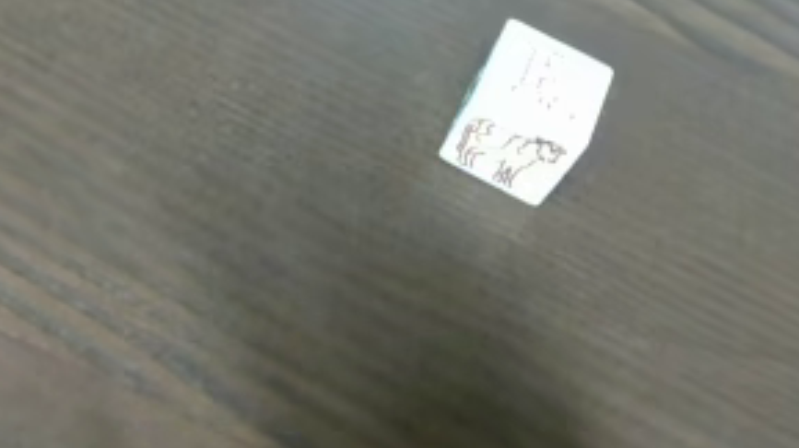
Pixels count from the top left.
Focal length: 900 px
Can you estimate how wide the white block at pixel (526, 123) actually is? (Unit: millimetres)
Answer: 31 millimeters
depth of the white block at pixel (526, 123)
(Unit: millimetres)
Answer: 217 millimeters
